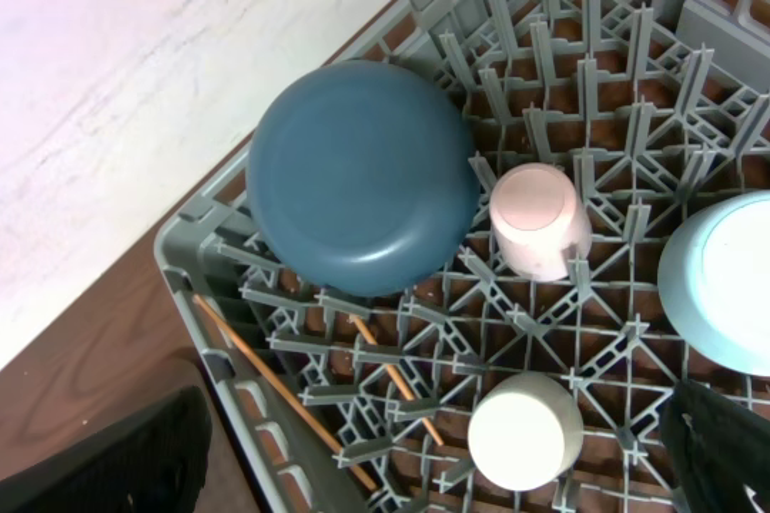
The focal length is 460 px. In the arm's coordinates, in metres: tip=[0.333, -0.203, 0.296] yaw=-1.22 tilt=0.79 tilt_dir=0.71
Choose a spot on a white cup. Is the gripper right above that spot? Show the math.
White cup: pixel (526, 419)
Where the gripper would land: (542, 406)
Gap right in the image ≈ -0.009 m
Gap up in the image ≈ -0.007 m
Image right, in the arm's axes = (cos(yaw), sin(yaw)) = (cos(-1.22), sin(-1.22)) = (0.344, -0.939)
Image up, in the arm's axes = (-sin(yaw), cos(yaw)) = (0.939, 0.344)
Move = gap right * image right + gap up * image up = -0.009 * (0.344, -0.939) + (-0.007) * (0.939, 0.344) = (-0.010, 0.006) m
Goal = tip + move = (0.333, -0.203) + (-0.010, 0.006) = (0.323, -0.197) m
Length of the move = sqrt((-0.010)^2 + 0.006^2) = 0.012 m
Lined up (within 0.02 m)? 0.012 < 0.02, so yes
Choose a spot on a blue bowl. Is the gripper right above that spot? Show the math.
Blue bowl: pixel (362, 183)
Where the gripper would land: (542, 406)
Gap right in the image ≈ -0.123 m
Gap up in the image ≈ 0.160 m
Image right, in the arm's axes = (cos(yaw), sin(yaw)) = (cos(-1.22), sin(-1.22)) = (0.344, -0.939)
Image up, in the arm's axes = (-sin(yaw), cos(yaw)) = (0.939, 0.344)
Move = gap right * image right + gap up * image up = -0.123 * (0.344, -0.939) + 0.160 * (0.939, 0.344) = (0.108, 0.171) m
Goal = tip + move = (0.333, -0.203) + (0.108, 0.171) = (0.441, -0.032) m
Length of the move = sqrt(0.108^2 + 0.171^2) = 0.202 m
Lined up (within 0.02 m)? 0.202 >= 0.02, so no
